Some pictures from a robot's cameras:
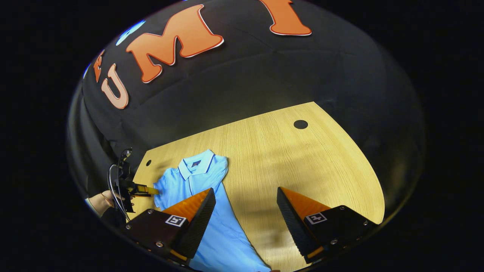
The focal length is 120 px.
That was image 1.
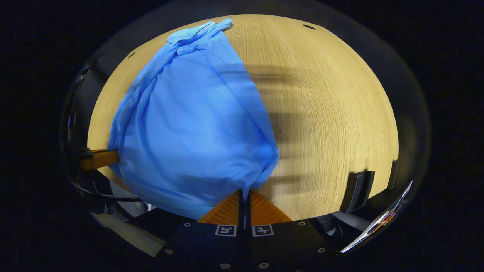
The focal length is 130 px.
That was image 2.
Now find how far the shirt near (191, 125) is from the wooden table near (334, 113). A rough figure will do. 196 millimeters
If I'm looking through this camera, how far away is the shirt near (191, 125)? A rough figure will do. 147 millimeters
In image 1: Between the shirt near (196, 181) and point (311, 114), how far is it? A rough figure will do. 532 millimeters
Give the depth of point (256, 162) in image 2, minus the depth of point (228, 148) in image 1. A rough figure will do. -319 millimeters
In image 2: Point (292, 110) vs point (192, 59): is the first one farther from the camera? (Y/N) N
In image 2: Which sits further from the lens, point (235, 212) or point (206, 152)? point (206, 152)
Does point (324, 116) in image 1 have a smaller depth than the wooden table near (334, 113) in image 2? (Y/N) N
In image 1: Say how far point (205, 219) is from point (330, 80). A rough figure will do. 648 millimeters
